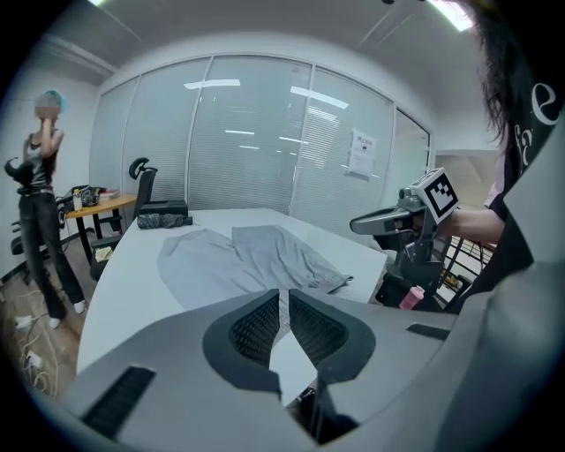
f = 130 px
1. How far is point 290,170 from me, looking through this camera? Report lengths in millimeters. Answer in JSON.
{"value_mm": 1226}
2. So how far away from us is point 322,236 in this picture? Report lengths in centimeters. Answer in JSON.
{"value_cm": 70.7}
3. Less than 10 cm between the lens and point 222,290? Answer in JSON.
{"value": false}
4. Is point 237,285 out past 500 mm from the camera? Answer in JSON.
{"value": false}
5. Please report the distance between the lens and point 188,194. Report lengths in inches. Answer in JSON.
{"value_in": 47.0}
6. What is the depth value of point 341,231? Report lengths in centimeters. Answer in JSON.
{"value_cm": 147.4}
